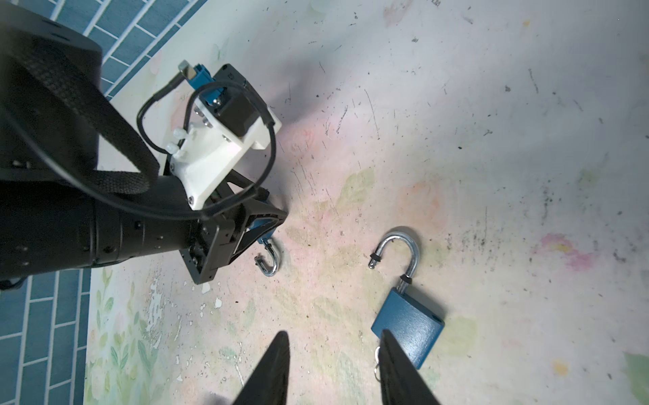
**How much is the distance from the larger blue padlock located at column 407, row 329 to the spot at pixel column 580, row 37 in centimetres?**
About 22.6 centimetres

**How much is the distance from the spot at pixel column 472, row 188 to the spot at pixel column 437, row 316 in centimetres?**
About 9.8 centimetres

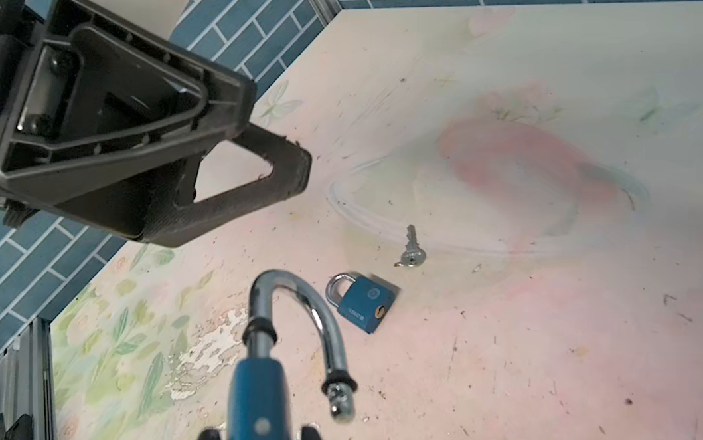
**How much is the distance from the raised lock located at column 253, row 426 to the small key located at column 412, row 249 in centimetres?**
About 33.6 centimetres

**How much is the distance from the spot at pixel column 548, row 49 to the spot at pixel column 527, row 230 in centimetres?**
About 20.2 centimetres

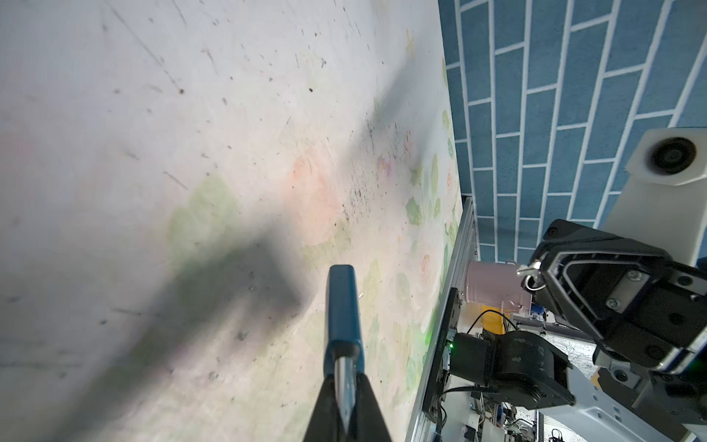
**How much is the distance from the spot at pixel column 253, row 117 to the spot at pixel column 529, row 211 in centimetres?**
About 59.0 centimetres

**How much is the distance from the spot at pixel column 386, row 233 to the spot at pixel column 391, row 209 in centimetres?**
About 2.2 centimetres

